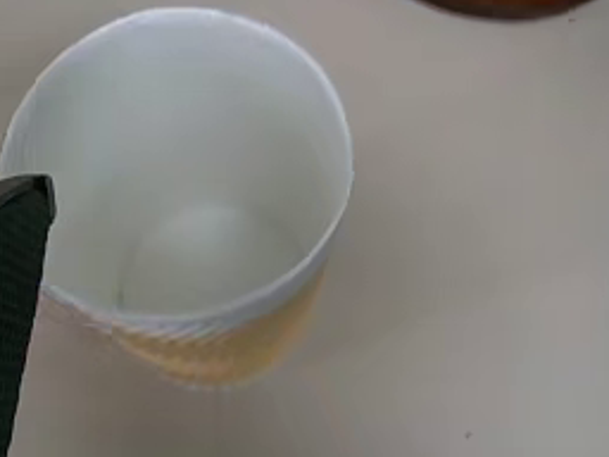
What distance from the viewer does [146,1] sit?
312mm

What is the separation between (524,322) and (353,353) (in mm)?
49

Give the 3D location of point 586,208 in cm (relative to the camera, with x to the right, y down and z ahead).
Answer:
(8.4, -0.6, 28.4)

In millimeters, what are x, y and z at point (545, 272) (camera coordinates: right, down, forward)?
(69, 12, 276)

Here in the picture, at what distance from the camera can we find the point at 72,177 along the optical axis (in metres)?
0.22

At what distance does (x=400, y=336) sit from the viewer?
0.27m

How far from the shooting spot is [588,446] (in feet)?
0.85

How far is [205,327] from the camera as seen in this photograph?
7.38 inches

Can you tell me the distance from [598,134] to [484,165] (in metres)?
0.04

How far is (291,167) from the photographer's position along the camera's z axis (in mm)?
242

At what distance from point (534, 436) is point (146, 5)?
18.2 cm

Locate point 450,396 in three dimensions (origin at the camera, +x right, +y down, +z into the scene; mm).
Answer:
(40, 45, 263)

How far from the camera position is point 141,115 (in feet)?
0.74

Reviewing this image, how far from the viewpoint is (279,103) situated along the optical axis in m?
0.22

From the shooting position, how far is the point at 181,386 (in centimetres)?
26.3
